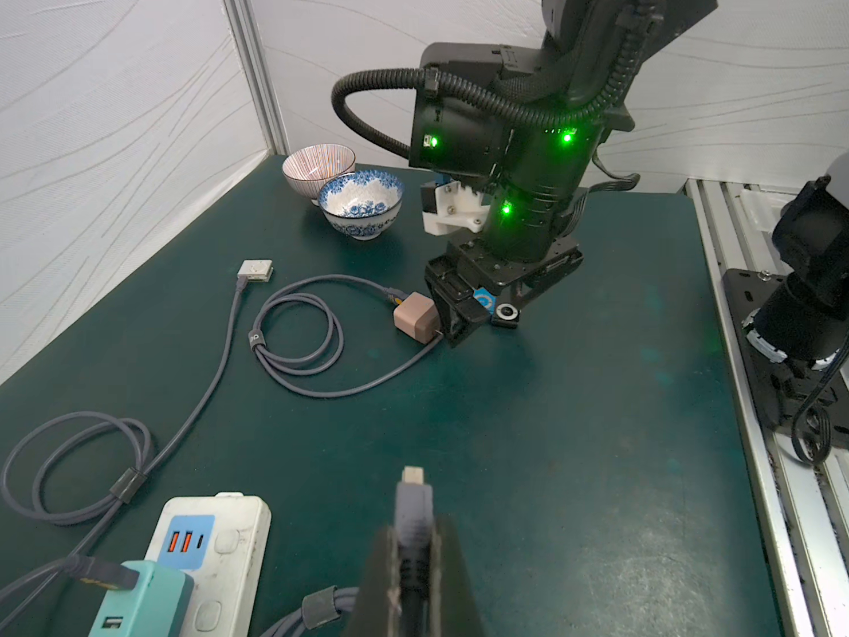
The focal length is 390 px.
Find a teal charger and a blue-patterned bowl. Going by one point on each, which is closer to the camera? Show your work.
Teal charger: at (140, 619), depth ≈ 21.5 cm
Blue-patterned bowl: at (361, 196), depth ≈ 57.2 cm
Comparison: 21.5 < 57.2
Closer to the camera: teal charger
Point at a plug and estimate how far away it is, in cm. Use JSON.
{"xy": [254, 270], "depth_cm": 50.8}
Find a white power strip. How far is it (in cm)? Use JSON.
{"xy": [208, 540], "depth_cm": 27.7}
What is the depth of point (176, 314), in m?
0.48
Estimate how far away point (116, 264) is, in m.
0.55
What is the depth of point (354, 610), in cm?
6.8
